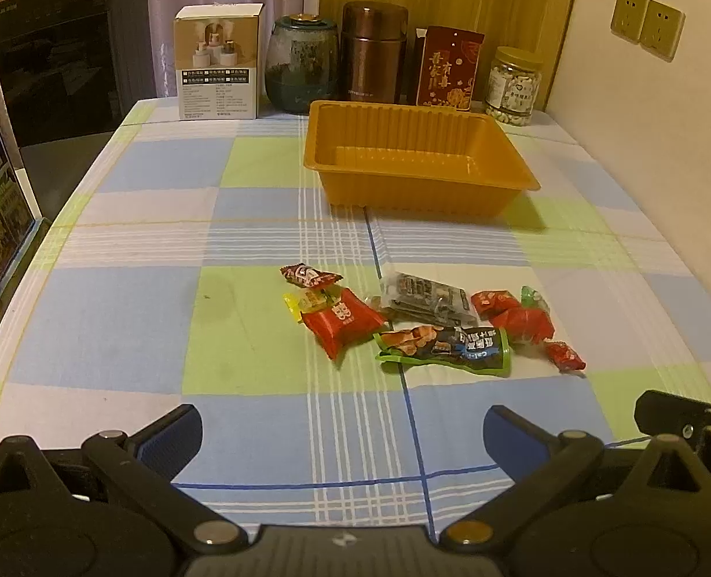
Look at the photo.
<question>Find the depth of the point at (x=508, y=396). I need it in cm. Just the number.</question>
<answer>33.1</answer>
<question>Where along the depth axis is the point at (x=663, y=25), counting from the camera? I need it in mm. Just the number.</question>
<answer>450</answer>
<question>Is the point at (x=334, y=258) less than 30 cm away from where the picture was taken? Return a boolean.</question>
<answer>false</answer>
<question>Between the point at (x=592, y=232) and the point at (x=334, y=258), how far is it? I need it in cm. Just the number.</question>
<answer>35.2</answer>
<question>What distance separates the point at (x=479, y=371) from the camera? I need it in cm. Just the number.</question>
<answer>34.5</answer>
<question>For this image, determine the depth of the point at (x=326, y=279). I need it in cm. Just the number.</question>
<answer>38.5</answer>
